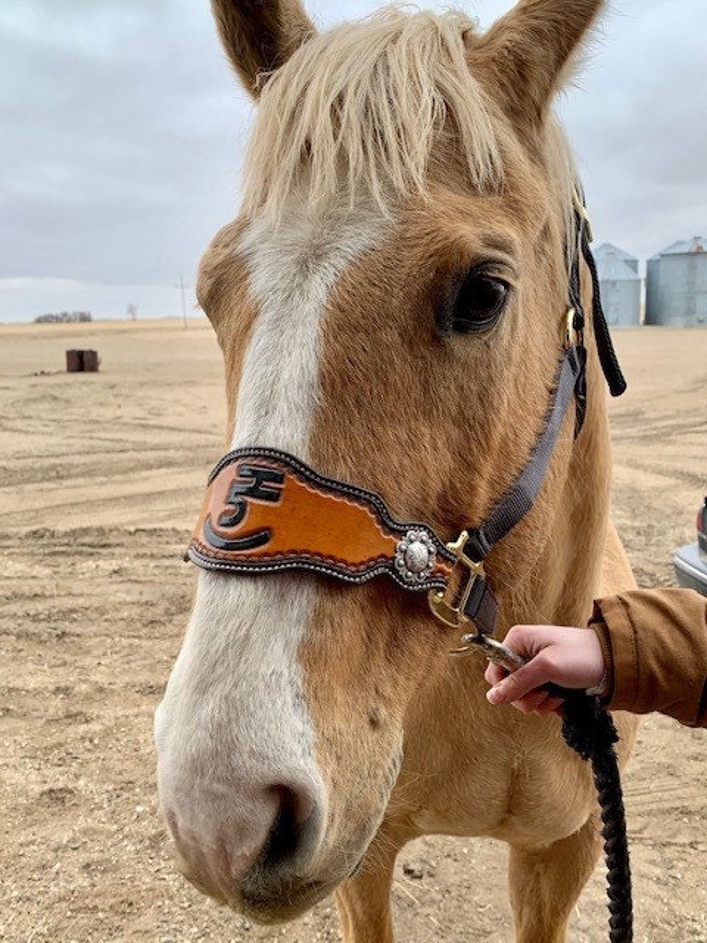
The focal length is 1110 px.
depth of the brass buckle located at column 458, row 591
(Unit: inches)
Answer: Approx. 44.8 inches
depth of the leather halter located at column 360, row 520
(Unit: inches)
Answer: Approx. 40.0 inches
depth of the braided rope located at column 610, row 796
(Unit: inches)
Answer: Approx. 50.8 inches
